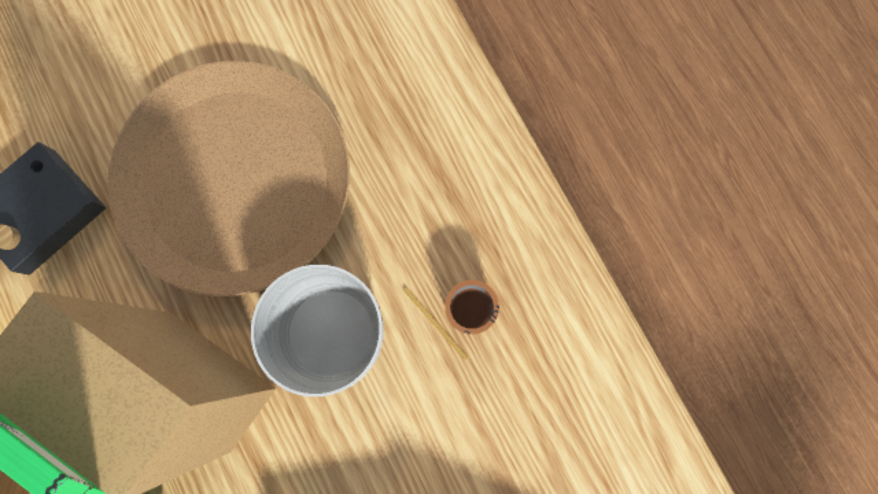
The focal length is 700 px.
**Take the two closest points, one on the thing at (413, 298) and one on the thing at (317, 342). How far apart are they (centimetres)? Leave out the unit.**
3

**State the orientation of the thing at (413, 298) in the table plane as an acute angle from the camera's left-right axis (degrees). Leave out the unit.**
49

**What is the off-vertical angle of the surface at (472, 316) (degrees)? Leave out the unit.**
90

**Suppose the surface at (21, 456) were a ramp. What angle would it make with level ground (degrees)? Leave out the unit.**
19

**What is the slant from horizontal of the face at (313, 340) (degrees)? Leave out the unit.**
0

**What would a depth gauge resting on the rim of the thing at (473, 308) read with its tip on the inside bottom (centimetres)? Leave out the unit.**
3

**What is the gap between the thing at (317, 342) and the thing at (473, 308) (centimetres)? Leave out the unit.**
4

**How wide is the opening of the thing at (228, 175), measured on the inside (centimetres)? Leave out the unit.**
18

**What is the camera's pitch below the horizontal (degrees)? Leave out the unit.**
81

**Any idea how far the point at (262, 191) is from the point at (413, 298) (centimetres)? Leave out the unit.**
15

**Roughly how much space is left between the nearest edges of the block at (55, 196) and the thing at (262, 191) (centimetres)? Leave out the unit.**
1

